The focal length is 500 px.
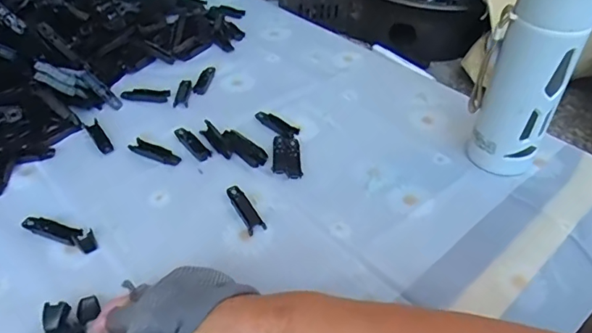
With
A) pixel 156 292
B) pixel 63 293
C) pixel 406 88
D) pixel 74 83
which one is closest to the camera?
pixel 156 292

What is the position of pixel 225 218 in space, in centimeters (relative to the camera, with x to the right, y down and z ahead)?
(-7.1, 5.2, 49.9)

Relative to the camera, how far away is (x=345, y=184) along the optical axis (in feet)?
1.766

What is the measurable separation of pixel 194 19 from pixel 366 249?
1.587 ft

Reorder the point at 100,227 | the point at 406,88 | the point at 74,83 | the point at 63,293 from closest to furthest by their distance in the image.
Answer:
the point at 63,293 → the point at 100,227 → the point at 74,83 → the point at 406,88

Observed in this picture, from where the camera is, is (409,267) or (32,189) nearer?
(409,267)

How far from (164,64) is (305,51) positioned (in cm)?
20.5

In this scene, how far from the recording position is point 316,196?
52.1 cm

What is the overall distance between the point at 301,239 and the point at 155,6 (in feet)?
1.534

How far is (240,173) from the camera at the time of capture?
0.541 metres

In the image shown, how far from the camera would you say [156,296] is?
14.20 inches

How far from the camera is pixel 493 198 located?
51.4 cm

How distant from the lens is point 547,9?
17.12 inches

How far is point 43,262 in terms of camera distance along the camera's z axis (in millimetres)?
450

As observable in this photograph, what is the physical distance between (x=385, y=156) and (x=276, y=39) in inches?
11.67

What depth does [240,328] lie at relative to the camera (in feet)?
1.088

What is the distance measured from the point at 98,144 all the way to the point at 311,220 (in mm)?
268

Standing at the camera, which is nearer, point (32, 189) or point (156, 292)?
point (156, 292)

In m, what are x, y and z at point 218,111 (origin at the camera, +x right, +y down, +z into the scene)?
(-0.097, -0.068, 0.617)

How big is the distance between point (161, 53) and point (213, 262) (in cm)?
37.6

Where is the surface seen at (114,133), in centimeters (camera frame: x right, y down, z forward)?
(-21.5, -3.9, 58.5)

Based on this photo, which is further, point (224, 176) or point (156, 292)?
point (224, 176)

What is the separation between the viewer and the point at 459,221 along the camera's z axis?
492 millimetres
